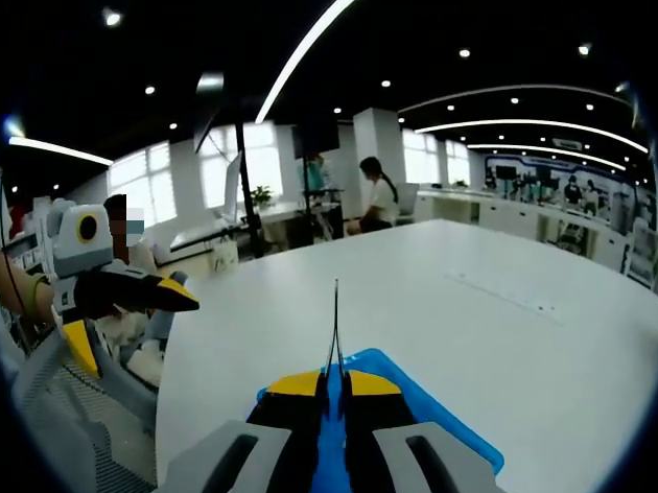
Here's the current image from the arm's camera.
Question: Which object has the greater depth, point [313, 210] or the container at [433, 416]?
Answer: point [313, 210]

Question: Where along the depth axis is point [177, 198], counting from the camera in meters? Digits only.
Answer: 3.42

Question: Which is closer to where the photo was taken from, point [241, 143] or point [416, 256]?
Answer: point [416, 256]

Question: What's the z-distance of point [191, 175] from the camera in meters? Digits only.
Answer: 3.47

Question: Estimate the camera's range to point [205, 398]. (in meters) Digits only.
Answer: 0.18

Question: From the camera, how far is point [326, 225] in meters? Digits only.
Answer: 2.42

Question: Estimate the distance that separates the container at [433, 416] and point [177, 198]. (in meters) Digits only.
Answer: 4.57

